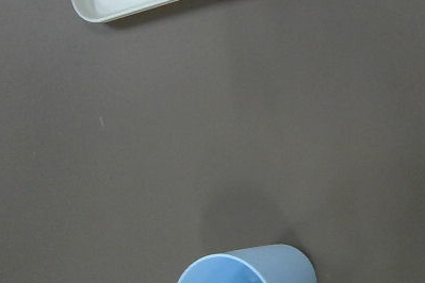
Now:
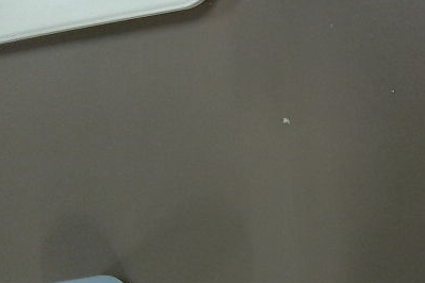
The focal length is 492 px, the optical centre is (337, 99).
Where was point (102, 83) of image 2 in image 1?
[259, 41]
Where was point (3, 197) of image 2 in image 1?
[156, 169]
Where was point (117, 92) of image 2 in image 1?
[277, 48]
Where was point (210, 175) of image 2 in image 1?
[392, 128]
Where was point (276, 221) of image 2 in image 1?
out of view
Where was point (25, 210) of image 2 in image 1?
[180, 181]
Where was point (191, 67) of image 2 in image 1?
[360, 14]
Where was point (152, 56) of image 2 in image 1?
[314, 7]
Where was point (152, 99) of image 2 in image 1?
[318, 52]
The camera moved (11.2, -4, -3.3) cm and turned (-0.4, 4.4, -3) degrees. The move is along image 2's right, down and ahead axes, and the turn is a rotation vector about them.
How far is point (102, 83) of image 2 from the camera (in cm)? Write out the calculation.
In image 1: (259, 41)
Lens distortion: small
With the camera's turn undone = (259, 41) rotated by (0.4, -4.4, 3) degrees = (223, 32)
Shift in x = 223 - 102 = 121 px
Pixels from centre = 223 - 337 = -114 px
Depth = (focal length · move right - pixels from centre · move ahead) / shift = (492 · 11.2 - (-114) · (-3.3)) / 121 = (5510.4 - 376.2) / 121 = 5134.2 / 121 = 42.4 cm
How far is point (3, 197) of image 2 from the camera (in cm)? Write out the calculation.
In image 1: (156, 169)
Lens distortion: small
With the camera's turn undone = (156, 169) rotated by (0.4, -4.4, 3) degrees = (108, 157)
Shift in x = 108 - 3 = 105 px
Pixels from centre = 108 - 337 = -229 px
Depth = (focal length · move right - pixels from centre · move ahead) / shift = (492 · 11.2 - (-229) · (-3.3)) / 105 = (5510.4 - 755.7) / 105 = 4754.7 / 105 = 45.3 cm
